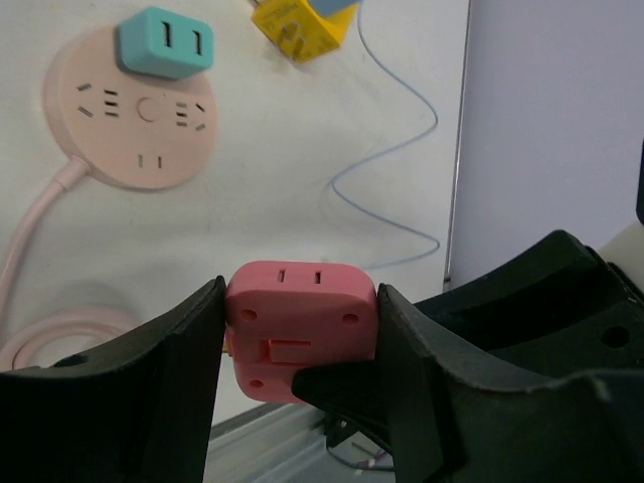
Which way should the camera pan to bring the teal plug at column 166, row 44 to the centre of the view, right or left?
left
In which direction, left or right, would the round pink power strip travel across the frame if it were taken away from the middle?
left
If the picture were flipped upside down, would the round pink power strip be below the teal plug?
no
